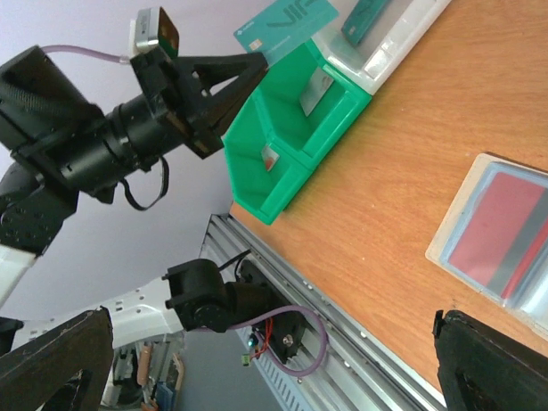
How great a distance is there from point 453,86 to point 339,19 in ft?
0.732

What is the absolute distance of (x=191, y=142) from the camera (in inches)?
12.36

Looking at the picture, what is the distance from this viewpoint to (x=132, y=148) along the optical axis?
29.9 cm

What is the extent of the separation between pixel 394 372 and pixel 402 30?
0.341m

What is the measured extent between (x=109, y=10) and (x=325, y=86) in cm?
40.3

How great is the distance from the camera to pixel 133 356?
1.227 m

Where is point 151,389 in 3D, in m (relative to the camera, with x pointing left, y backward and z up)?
(0.327, -0.922, -0.489)

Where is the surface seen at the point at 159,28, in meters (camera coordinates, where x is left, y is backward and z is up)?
(0.106, -0.318, 0.163)

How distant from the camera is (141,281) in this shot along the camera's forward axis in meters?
0.776

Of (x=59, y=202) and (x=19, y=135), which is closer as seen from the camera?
(x=19, y=135)

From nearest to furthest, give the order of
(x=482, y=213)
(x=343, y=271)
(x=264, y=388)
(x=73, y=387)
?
(x=73, y=387)
(x=482, y=213)
(x=343, y=271)
(x=264, y=388)

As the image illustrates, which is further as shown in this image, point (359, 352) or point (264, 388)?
point (264, 388)

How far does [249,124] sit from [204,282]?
27.2cm

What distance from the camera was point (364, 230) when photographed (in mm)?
403

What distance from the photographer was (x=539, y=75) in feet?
0.904

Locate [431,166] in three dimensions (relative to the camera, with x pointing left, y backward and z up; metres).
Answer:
(-0.154, -0.343, 0.038)

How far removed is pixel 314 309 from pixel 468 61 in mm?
325

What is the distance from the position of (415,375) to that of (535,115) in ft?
0.797

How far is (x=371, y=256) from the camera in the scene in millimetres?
388

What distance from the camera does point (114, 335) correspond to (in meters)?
0.430

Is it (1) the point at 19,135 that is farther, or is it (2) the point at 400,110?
(2) the point at 400,110

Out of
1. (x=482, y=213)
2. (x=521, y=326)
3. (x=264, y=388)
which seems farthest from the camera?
(x=264, y=388)

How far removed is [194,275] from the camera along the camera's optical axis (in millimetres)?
463
